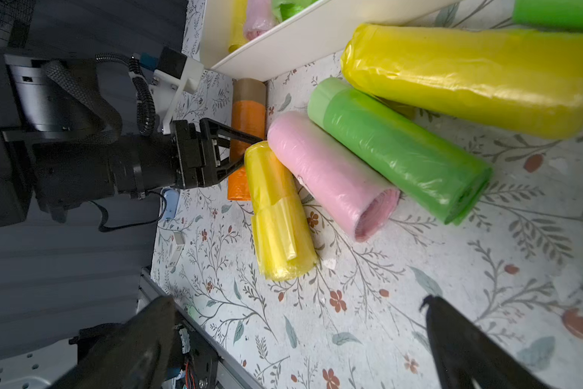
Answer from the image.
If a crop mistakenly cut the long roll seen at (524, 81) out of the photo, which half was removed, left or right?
Right.
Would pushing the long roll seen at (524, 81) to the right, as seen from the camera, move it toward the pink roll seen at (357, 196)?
No.
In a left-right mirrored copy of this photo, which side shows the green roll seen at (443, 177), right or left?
Left.
